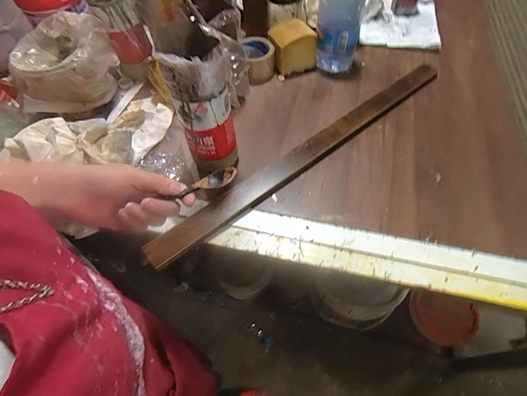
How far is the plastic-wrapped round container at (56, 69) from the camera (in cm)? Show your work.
Opposite edges: (8, 63), (116, 63)
Real size ≈ 21.8 cm
Size in the image = 116 − 8 = 108 px
Focal length ≈ 290 px
Depth = focal length × real size / size in the image = 290 × 21.8 / 108 = 58.5 cm
